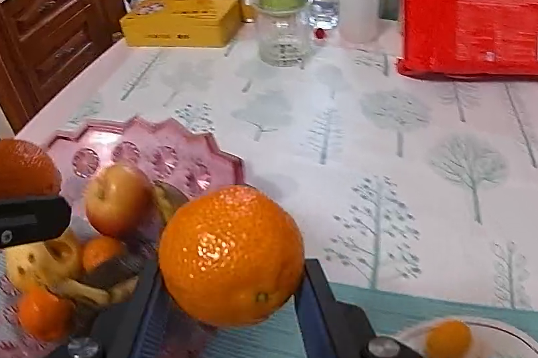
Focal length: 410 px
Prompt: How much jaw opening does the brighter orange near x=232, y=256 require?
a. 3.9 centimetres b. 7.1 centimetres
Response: a

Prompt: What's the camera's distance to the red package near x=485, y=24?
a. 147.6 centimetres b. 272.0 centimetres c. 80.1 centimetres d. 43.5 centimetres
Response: d

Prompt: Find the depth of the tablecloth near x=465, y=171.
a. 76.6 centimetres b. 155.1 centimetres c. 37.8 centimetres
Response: c

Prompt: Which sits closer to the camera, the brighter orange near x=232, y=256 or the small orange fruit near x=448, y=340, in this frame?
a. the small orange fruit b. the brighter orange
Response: b

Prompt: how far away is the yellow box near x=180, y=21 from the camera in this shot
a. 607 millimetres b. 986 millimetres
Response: a

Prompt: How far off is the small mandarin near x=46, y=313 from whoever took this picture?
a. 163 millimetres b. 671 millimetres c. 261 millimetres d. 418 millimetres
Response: c

